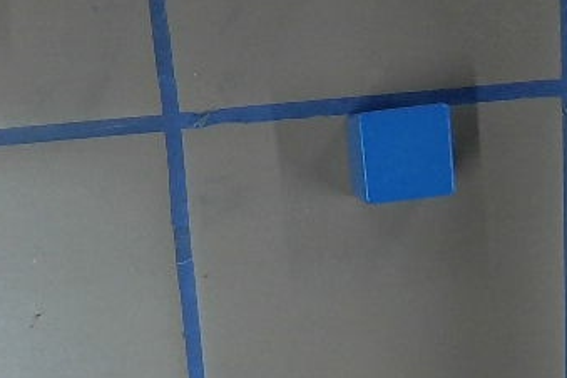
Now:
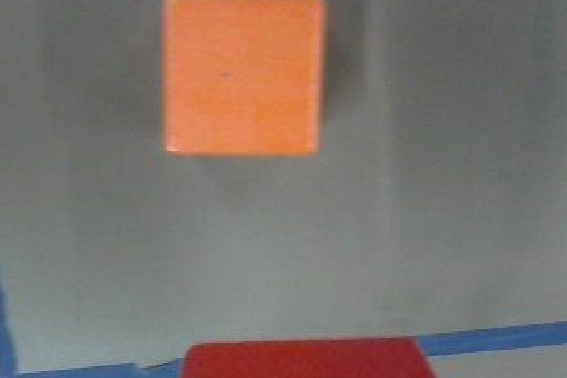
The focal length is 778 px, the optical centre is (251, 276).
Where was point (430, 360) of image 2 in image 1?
[58, 143]
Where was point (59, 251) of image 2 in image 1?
out of view
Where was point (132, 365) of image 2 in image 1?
out of view
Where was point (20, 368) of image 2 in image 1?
out of view
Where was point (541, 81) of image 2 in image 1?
out of view
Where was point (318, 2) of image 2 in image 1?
out of view
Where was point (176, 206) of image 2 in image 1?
out of view
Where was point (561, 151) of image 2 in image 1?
out of view
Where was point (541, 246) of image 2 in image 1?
[126, 59]
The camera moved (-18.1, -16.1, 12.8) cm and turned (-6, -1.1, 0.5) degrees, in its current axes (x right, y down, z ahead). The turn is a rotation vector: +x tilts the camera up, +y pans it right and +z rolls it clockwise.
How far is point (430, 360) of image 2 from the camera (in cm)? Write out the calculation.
In image 1: (58, 143)
Lens distortion: small
Without the rotation = (58, 143) rotated by (6, 1.1, -0.5) degrees = (68, 60)
Parallax in x = 68 - 430 = -362 px
Pixels from centre = 68 - 251 = -183 px
Depth = (focal length × move right - pixels from centre × move ahead) / parallax = (778 × (-18.1) - (-183) × 12.8) / (-362) = (-14081.8 - (-2342.4)) / (-362) = -11739.4 / (-362) = 32.4 cm
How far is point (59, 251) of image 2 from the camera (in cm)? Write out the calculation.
In image 1: out of view, so can't triangulate
Depth ≈ 31.0 cm
